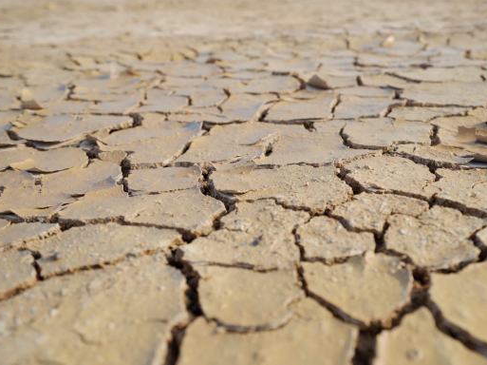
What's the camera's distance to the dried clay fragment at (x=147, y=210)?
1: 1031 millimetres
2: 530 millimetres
2
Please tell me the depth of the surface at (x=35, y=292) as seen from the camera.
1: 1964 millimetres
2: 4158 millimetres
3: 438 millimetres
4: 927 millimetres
3
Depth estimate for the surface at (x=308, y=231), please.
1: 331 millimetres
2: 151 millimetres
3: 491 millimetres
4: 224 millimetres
3
